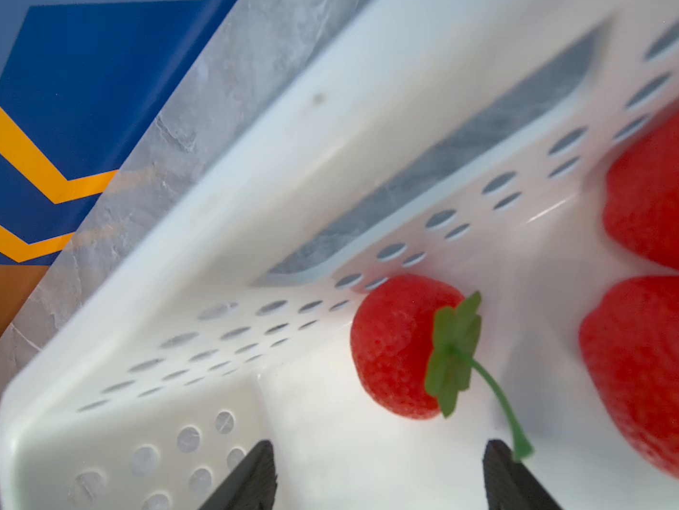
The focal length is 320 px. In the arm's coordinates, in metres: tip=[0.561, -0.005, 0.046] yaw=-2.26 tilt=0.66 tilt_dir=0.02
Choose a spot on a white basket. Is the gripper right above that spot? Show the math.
White basket: at (381, 493)
Spot straight below the gripper: (415, 422)
Gap right in the image ~ -0.015 m
Gap up in the image ~ -0.029 m
Image right, in the arm's axes = (cos(yaw), sin(yaw)) = (cos(-2.26), sin(-2.26)) = (-0.636, -0.772)
Image up, in the arm's axes = (-sin(yaw), cos(yaw)) = (0.772, -0.636)
Move = gap right * image right + gap up * image up = -0.015 * (-0.636, -0.772) + (-0.029) * (0.772, -0.636) = (-0.013, 0.030) m
Goal = tip + move = (0.561, -0.005) + (-0.013, 0.030) = (0.548, 0.025) m
Distance to move = sqrt((-0.013)**2 + 0.030**2) = 0.033 m
Lined up (within 0.02 m)? 0.033 >= 0.02, so no
